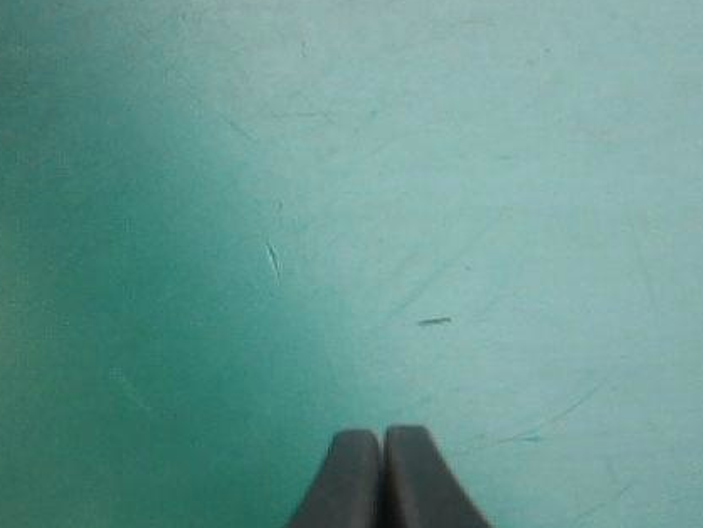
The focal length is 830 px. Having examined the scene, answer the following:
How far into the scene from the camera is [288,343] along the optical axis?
9.01 inches

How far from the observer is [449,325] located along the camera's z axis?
0.23 meters

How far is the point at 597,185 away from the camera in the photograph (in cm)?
23.1

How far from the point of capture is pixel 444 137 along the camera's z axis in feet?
0.79

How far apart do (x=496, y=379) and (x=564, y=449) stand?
24 mm

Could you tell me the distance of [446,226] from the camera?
233 millimetres

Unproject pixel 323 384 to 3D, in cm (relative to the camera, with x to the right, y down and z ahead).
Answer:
(-0.7, 3.3, 22.4)

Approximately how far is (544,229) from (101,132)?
0.442 feet

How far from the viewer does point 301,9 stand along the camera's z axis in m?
0.26

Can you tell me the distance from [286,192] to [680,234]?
0.11 m

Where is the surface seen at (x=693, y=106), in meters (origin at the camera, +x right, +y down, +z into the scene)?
(0.096, -0.044, 0.233)

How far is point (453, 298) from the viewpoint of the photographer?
0.23 m

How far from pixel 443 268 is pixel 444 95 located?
0.174 feet

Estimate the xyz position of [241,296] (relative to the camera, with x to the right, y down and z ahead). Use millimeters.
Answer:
(-31, 9, 234)

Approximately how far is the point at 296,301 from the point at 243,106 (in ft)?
0.21

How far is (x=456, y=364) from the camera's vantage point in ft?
0.73

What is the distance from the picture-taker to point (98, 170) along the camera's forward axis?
0.824 feet

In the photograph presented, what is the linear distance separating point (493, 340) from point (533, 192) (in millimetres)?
44
